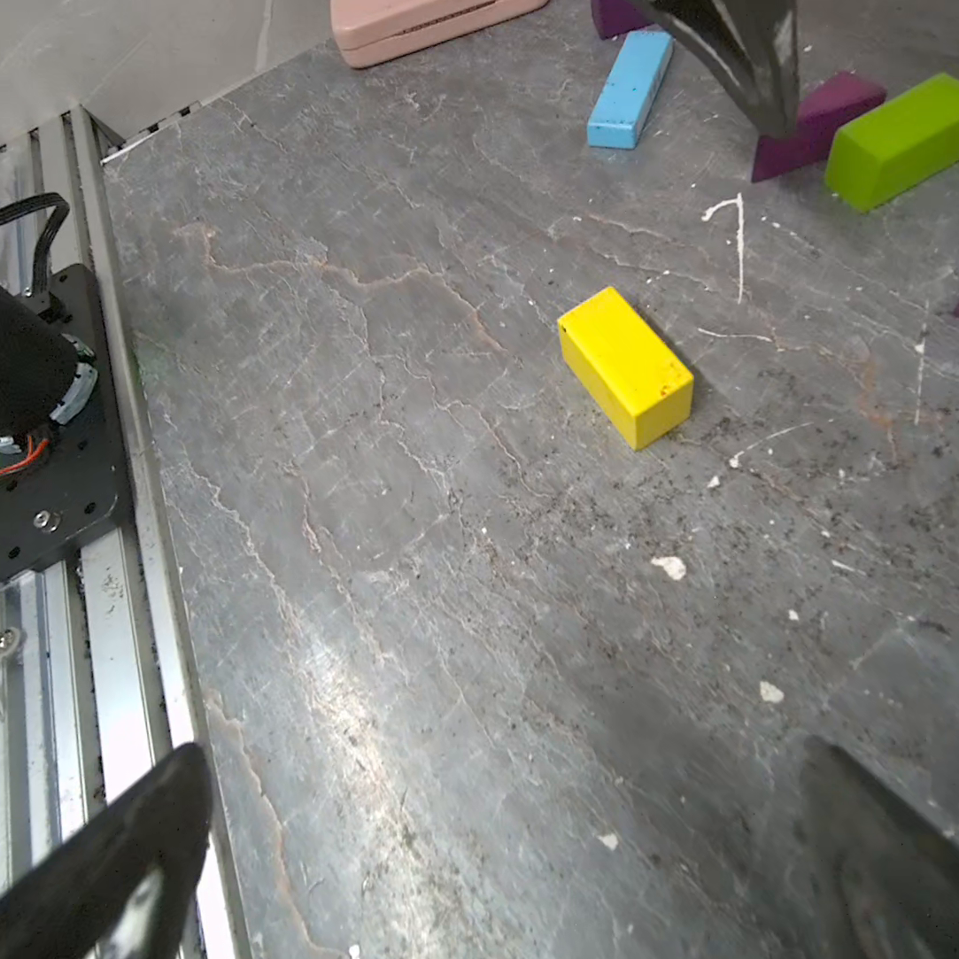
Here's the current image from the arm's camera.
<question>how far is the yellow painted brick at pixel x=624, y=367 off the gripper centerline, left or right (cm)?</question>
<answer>4.2 to the right</answer>
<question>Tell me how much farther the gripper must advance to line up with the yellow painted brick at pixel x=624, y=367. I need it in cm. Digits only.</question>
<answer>16.7</answer>
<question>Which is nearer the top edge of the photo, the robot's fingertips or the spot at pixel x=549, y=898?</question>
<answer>the robot's fingertips</answer>
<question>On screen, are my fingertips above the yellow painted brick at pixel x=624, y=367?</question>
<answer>no</answer>
